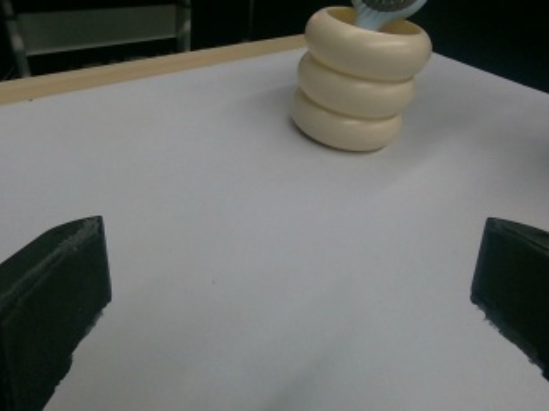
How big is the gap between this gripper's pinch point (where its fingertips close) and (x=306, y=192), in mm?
163

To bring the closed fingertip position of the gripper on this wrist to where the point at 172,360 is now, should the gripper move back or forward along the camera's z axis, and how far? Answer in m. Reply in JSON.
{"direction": "forward", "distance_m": 0.049}

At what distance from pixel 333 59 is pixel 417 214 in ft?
0.436

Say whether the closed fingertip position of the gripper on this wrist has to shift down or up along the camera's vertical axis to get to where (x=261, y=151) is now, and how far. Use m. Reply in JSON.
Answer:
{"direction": "up", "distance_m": 0.051}

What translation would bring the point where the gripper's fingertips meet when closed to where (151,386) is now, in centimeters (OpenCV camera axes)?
(-5.6, 6.9, 3.9)

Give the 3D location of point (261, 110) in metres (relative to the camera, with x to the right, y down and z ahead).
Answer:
(-0.013, -0.093, 0.364)

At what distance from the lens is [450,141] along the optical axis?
38.3cm

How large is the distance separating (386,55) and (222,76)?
0.202m

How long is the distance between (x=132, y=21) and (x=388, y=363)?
5.971 feet

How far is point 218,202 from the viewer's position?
0.248m

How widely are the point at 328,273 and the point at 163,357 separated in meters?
0.102

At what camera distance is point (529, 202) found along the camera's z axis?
318 mm

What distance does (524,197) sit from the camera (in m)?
0.323

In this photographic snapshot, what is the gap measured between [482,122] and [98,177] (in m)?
0.413

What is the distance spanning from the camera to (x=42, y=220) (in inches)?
8.21

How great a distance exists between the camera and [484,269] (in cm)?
8.7

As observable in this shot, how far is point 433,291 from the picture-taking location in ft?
0.726

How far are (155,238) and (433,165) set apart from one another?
0.252 meters

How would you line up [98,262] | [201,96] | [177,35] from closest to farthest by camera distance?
[98,262] < [201,96] < [177,35]

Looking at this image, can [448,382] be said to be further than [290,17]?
No

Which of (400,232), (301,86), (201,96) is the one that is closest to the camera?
(400,232)

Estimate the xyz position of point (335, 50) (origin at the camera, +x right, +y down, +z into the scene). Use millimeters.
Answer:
(45, -116, 280)

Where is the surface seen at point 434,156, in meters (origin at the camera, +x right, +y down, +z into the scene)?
(0.148, -0.045, 0.351)

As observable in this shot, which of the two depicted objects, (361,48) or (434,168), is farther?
(434,168)

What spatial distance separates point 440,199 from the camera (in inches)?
11.71

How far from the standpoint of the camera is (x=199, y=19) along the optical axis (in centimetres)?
203.7

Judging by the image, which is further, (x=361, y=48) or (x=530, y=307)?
(x=361, y=48)
